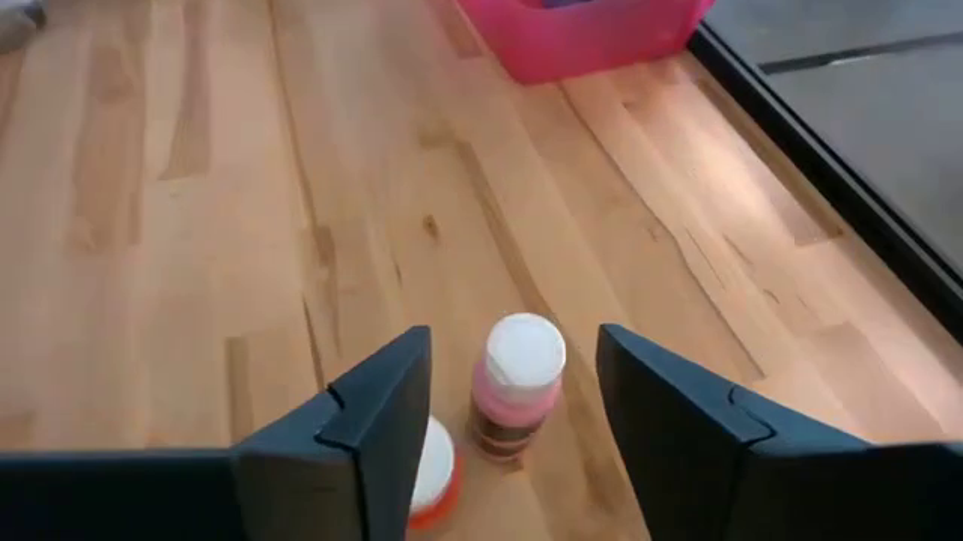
Q1. need to line up on the pink tray seen at 552,44, how much each way
A1. Right: 0.044 m and up: 0.083 m.

Q2. Sighting down the gripper, is the pink-bodied bottle seen at 516,376 within 0.02 m of that line?
A2. No.

Q3. fingertips to the pink-bodied bottle seen at 516,376, forward component along the gripper's pointing direction only?
A3. Approximately 0.038 m.

Q4. Approach-axis distance from fingertips to the pink tray seen at 552,44, please.
A4. Approximately 0.305 m.

